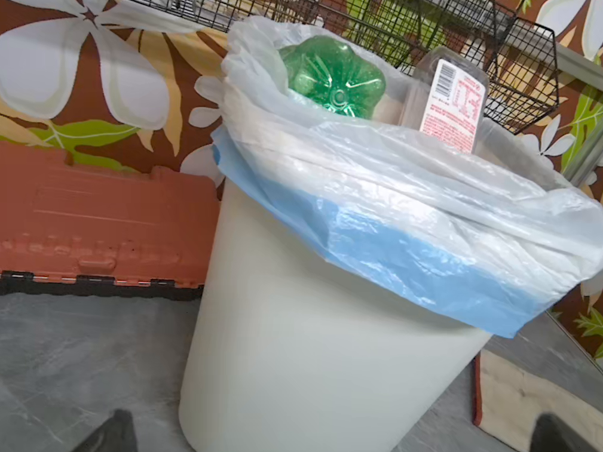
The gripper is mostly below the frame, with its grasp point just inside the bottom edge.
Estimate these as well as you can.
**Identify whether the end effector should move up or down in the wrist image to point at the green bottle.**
Head up to aim at the green bottle.

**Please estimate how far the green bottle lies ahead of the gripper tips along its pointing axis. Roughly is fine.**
That'd be 6 inches.

